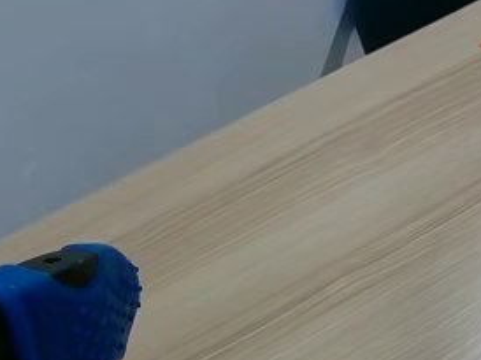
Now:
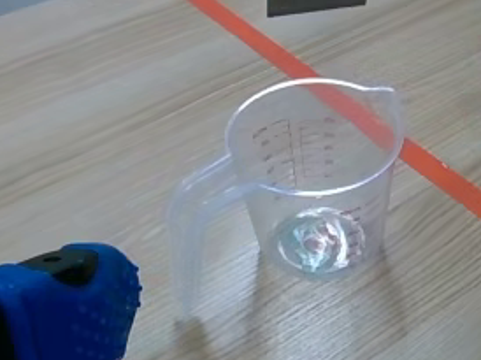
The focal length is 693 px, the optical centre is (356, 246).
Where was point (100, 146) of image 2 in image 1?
[411, 243]
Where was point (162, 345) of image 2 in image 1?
out of view
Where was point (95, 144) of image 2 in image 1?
[405, 241]
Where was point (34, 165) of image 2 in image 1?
[340, 268]
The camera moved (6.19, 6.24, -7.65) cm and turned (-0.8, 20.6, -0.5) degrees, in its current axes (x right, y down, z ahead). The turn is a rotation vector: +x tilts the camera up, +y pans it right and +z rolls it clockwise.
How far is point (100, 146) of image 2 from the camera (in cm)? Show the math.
Match in image 1: (411, 243)
Lens distortion: small
Corrected for the turn = (411, 243) rotated by (0.8, -20.6, 0.5) degrees = (157, 232)
Parallax in y = 232 - 146 = 86 px
Pixels from centre = 232 - 246 = -14 px
Depth = (focal length * move down - pixels from centre * move ahead) / parallax = (693 * 6.24 - (-14) * (-7.65)) / 86 = (4324.32 - 107.1) / 86 = 4217.22 / 86 = 49.0 cm
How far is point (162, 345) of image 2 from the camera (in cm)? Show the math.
Match in image 1: out of view, so can't triangulate
Depth ≈ 37.8 cm
